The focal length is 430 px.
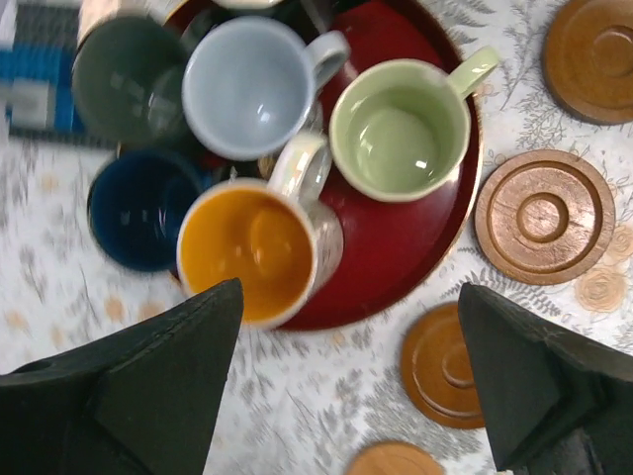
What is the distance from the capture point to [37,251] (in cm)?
43.1

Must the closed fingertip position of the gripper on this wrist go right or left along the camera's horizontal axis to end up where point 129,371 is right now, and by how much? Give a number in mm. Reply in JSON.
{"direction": "left", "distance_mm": 46}

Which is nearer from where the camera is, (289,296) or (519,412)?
(519,412)

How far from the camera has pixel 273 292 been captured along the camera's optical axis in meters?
0.31

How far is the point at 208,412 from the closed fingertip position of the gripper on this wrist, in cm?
5.8

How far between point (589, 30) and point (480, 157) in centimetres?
13.4

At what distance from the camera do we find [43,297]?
43.3cm

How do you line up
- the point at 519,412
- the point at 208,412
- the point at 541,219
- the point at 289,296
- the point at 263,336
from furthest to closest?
1. the point at 263,336
2. the point at 541,219
3. the point at 289,296
4. the point at 208,412
5. the point at 519,412

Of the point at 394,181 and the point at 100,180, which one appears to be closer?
the point at 100,180

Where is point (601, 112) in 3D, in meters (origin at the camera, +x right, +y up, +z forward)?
(0.222, 0.098, 0.309)

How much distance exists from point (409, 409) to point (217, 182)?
249mm

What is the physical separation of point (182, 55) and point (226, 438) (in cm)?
32.9

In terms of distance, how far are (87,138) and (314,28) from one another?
0.23 metres

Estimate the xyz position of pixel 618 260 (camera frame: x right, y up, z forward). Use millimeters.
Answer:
(247, -19, 324)

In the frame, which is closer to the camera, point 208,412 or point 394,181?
point 208,412

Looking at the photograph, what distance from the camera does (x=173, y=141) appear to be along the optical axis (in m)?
0.31

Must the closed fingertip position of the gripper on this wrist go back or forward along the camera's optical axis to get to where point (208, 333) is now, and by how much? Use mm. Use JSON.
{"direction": "back", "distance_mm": 29}

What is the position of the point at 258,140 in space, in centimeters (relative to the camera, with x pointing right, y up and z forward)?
(-3.8, 6.5, 29.1)

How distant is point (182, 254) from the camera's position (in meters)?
0.26

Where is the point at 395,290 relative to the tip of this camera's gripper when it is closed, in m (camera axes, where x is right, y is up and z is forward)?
(0.053, -0.024, 0.200)

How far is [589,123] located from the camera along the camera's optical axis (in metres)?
0.32

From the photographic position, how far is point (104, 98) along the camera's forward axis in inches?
12.26

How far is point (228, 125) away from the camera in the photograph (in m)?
0.29

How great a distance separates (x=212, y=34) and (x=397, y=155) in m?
0.16

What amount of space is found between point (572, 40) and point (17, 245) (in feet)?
1.73

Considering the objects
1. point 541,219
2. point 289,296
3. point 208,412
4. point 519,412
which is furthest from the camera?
point 541,219

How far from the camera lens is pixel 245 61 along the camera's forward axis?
0.930ft
